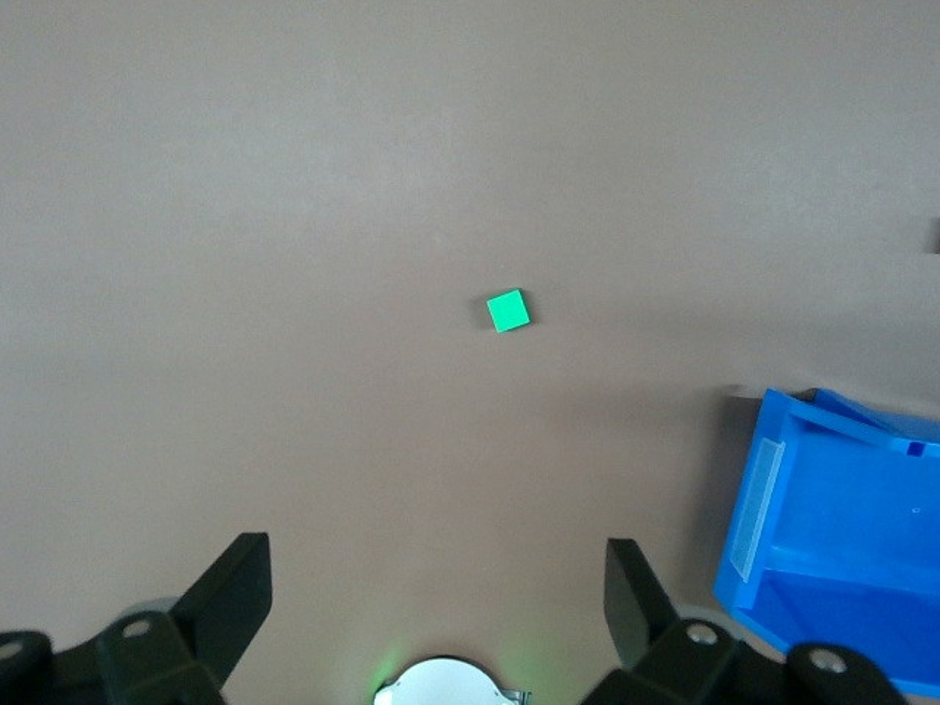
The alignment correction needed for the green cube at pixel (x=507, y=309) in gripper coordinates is 4.4 cm right and 7.6 cm up.
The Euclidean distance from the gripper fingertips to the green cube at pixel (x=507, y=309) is 44.7 cm.
